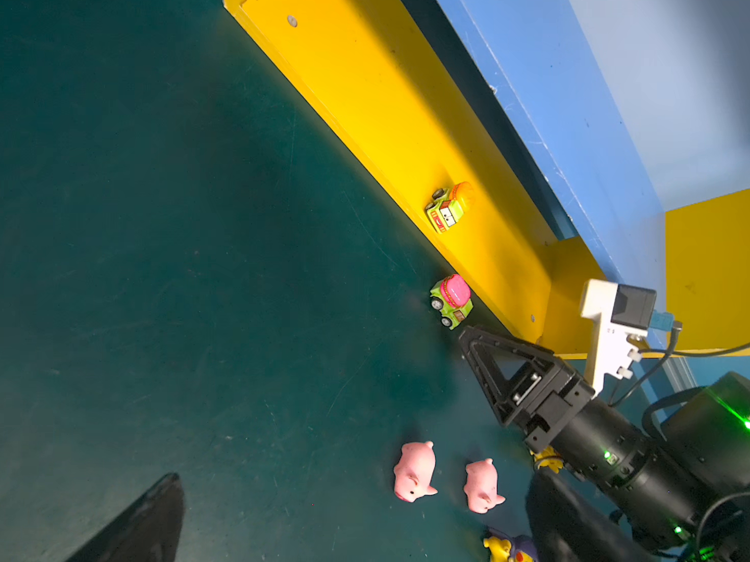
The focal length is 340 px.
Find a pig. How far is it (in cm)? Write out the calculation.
Pixel: (416, 466)
Endpoints: (394, 473), (433, 470)
Span in pixels = sqrt((433 - 394)^2 + (473 - 470)^2) = 39 px
Real span: about 3.3 cm
Depth = focal length * real span / span in pixels = 340 * 3.3 / 39 = 28.8 cm
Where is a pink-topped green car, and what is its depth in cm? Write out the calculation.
Pixel: (450, 292)
Endpoints: (438, 310), (470, 290)
Span in pixels = sqrt((470 - 438)^2 + (310 - 290)^2) = 38 px
Real span: about 3.7 cm
Depth = focal length * real span / span in pixels = 340 * 3.7 / 38 = 33.1 cm
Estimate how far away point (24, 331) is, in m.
0.176
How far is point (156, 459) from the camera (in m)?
0.200
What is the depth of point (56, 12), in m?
0.204
